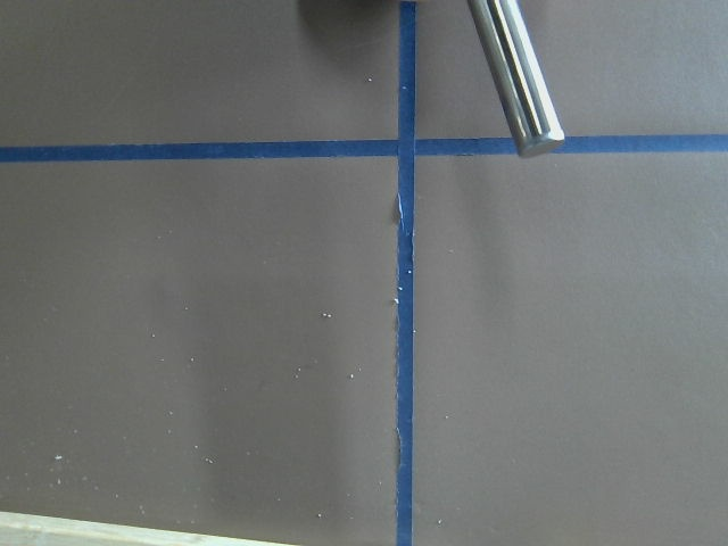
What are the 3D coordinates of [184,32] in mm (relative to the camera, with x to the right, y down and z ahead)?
(-113, -150, 329)

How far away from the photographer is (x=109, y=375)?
346 mm

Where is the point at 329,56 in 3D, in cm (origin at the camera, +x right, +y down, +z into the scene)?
(-2.2, -13.3, 32.4)

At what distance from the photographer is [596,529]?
33.0 centimetres

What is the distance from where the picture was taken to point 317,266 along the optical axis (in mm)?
332

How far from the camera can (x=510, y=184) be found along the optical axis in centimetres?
32.1

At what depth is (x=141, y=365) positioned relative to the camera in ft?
1.13

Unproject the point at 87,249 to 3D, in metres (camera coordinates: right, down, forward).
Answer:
(-0.181, -0.014, 0.342)

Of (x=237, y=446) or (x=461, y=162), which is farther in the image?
(x=237, y=446)

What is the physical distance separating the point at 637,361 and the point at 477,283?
4.28 inches

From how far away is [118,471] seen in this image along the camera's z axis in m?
0.35

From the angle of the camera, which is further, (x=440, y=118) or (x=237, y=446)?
(x=237, y=446)

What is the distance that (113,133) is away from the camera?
1.103 feet

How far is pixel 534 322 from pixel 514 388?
0.141ft

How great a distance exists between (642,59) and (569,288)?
142 millimetres

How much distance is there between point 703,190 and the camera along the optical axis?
31.4cm

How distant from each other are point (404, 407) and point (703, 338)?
187 millimetres

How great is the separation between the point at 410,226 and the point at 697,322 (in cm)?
18.4

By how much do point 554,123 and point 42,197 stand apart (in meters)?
0.32

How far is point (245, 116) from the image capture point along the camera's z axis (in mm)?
330
